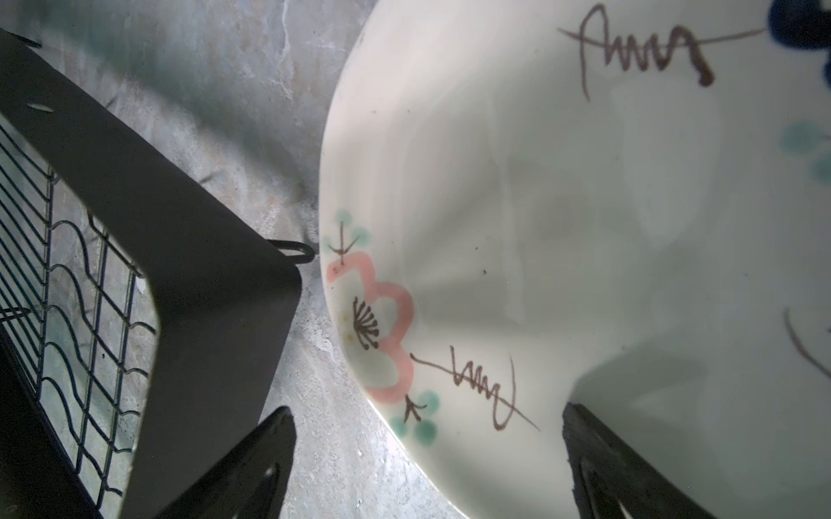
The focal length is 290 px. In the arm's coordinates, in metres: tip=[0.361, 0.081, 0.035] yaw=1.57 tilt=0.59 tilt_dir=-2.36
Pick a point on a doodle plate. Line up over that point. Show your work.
Doodle plate: pixel (584, 202)
Where the gripper would land: (445, 392)
Error right in the picture ≈ 0.046 m
Error up in the picture ≈ 0.066 m
Picture right, in the arm's axes = (cos(yaw), sin(yaw)) = (cos(1.57), sin(1.57)) = (0.001, 1.000)
Picture up, in the arm's axes = (-sin(yaw), cos(yaw)) = (-1.000, 0.001)
Move = error right · picture right + error up · picture up = 0.046 · (0.001, 1.000) + 0.066 · (-1.000, 0.001) = (-0.066, 0.046) m
Goal = tip + move = (0.361, 0.081) + (-0.066, 0.046) = (0.295, 0.127) m
Length of the move = √((-0.066)² + 0.046²) = 0.080 m
Lined up before moving (within 0.02 m)? 0.080 ≥ 0.02, so no
